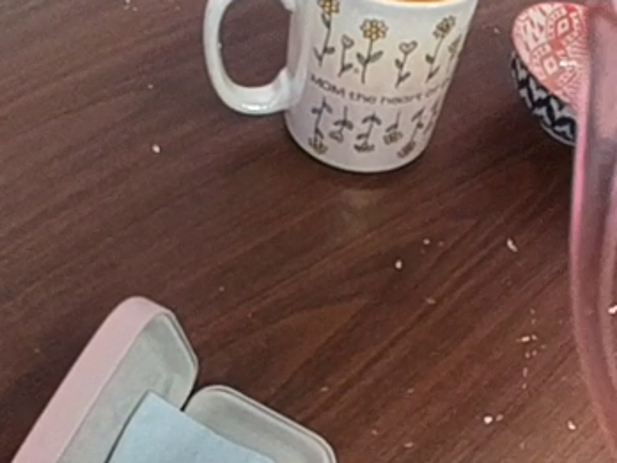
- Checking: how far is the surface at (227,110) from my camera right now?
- approximately 0.355 meters
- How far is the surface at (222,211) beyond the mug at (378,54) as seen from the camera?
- approximately 0.060 meters
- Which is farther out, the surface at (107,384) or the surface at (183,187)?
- the surface at (183,187)
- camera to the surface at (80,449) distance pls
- approximately 0.177 meters
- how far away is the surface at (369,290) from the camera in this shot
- approximately 0.294 meters
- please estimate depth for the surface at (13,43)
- approximately 0.386 meters
